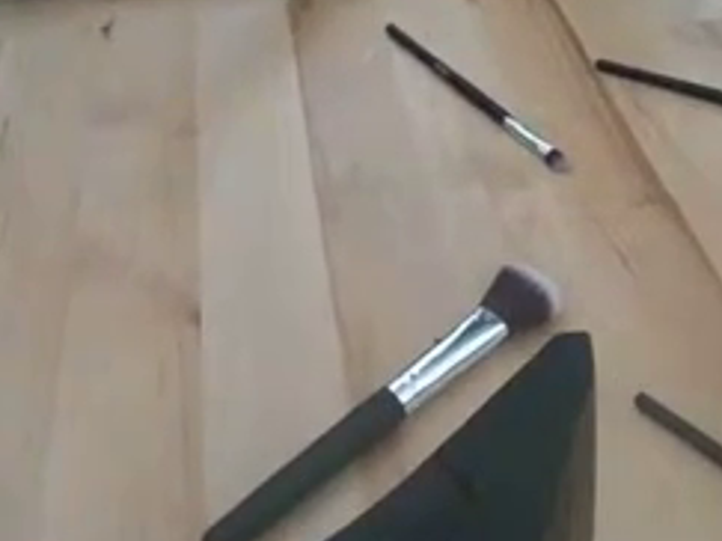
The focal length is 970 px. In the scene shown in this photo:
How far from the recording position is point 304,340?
0.348 m

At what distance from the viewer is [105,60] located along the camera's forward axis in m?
0.500

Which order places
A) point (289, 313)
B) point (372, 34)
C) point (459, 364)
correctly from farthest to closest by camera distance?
point (372, 34), point (289, 313), point (459, 364)

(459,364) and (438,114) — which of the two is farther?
(438,114)

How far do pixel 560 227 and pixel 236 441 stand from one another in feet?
0.470

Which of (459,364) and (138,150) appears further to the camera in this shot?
(138,150)

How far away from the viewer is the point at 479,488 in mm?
69

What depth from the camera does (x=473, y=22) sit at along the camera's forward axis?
1.613 ft

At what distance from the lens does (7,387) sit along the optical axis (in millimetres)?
353

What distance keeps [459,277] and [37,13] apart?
30.6cm

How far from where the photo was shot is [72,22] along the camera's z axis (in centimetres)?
53.1

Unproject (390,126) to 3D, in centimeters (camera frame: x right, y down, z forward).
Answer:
(1.5, -6.4, 43.3)

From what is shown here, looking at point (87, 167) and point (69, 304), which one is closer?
point (69, 304)

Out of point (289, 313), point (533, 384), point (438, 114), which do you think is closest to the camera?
point (533, 384)

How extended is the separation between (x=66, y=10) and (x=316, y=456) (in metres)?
0.332

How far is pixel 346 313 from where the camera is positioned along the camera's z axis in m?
0.355

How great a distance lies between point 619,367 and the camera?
31.8 centimetres

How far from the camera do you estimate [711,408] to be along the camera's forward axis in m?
0.300

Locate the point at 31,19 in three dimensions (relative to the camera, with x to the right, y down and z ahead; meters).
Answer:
(-0.165, -0.131, 0.538)

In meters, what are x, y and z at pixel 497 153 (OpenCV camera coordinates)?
(0.059, -0.050, 0.409)

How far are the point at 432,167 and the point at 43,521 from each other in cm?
19.3

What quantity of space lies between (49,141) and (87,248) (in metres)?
0.079

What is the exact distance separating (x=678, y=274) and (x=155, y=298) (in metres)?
0.191
